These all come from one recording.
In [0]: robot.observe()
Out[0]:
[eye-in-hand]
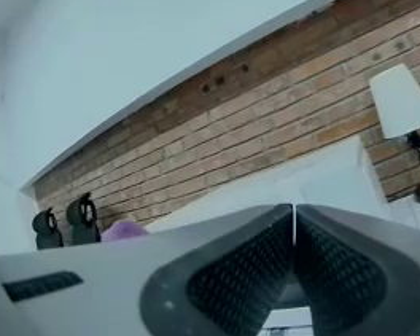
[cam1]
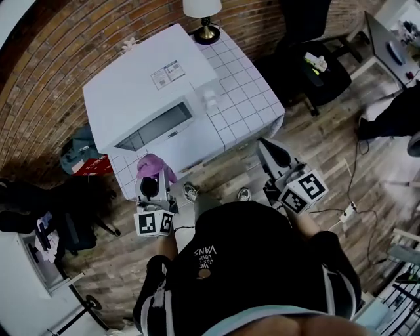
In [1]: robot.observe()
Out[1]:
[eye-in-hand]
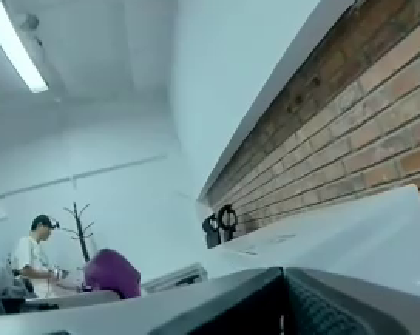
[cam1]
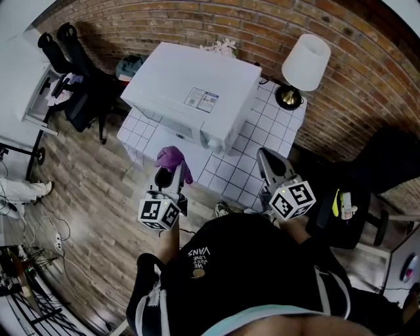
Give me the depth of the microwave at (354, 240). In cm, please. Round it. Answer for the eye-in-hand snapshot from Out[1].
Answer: about 22 cm
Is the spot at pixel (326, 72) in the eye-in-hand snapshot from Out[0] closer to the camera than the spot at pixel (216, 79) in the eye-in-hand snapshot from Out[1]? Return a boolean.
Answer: true
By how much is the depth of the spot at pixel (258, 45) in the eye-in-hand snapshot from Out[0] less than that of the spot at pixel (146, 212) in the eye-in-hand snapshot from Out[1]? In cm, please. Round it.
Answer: 213 cm
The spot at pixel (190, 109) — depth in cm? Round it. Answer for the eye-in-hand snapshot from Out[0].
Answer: about 103 cm
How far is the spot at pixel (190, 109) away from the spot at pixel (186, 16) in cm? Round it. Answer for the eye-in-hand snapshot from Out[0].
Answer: about 38 cm
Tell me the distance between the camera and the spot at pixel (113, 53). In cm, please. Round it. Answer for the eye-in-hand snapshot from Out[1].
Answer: about 242 cm
